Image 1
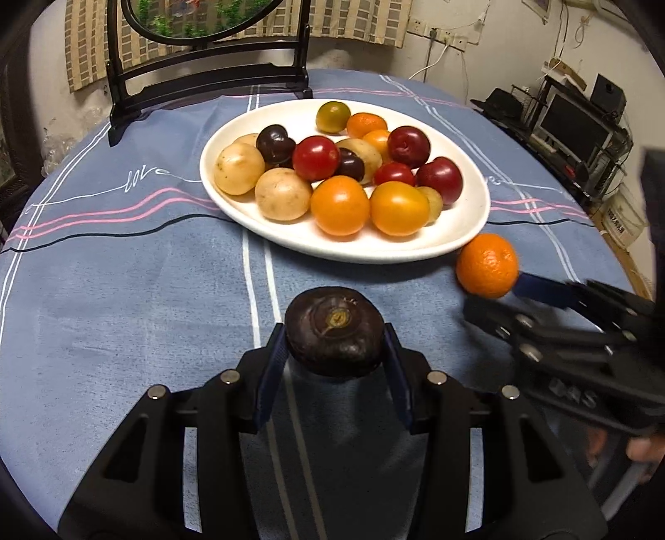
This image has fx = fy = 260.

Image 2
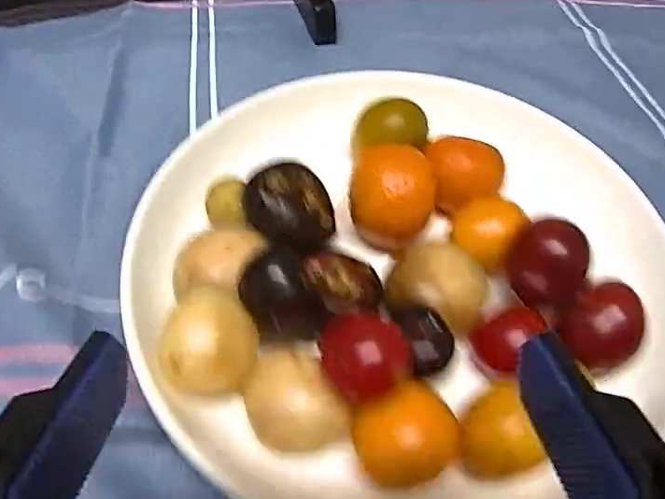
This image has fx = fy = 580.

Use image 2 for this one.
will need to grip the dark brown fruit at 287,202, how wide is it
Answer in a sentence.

The width of the dark brown fruit at 287,202 is 43 millimetres.

